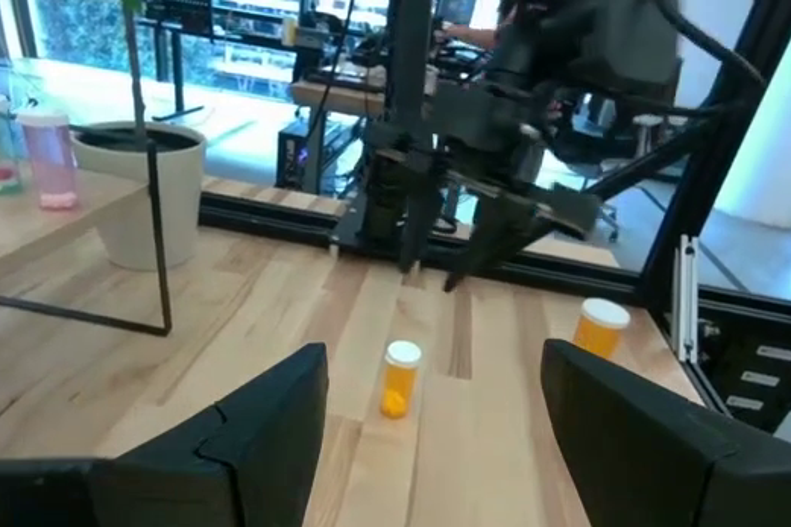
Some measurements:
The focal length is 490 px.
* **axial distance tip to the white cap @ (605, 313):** 339 mm.
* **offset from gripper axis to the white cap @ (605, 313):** 198 mm right / 139 mm down.
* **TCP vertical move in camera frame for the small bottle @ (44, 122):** Up.
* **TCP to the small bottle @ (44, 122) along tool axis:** 217 mm.
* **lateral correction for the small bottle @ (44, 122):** 222 mm left.
